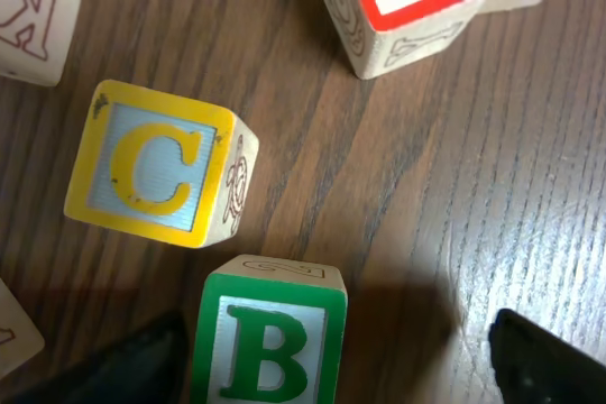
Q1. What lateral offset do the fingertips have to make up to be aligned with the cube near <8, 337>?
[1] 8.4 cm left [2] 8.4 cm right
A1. 1

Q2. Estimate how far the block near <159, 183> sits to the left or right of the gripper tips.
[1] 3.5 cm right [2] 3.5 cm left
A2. 2

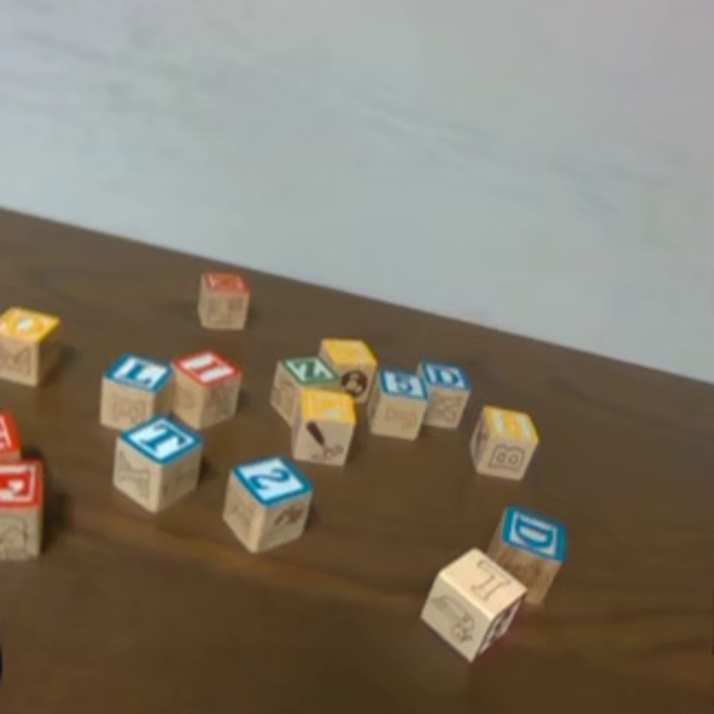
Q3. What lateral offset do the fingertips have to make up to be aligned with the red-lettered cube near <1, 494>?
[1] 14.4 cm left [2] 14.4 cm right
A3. 1

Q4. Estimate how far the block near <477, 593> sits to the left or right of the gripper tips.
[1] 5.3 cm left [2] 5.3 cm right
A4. 2

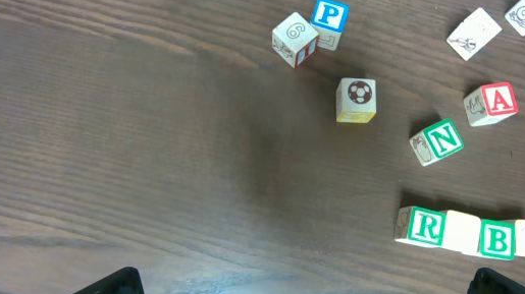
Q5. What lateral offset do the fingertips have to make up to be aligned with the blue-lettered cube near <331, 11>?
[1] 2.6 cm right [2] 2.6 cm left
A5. 1

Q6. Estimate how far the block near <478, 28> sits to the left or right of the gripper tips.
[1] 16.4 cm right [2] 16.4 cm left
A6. 1

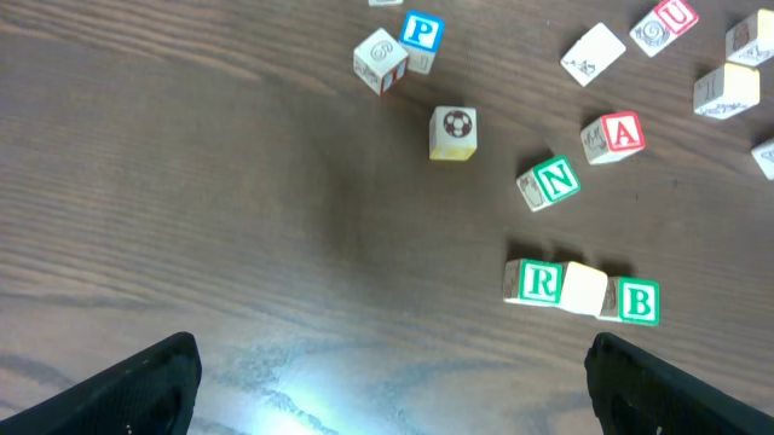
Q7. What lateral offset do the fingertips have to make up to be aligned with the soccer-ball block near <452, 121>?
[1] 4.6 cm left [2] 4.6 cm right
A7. 2

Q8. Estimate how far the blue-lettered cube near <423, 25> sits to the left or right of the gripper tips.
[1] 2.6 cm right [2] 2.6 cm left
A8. 1

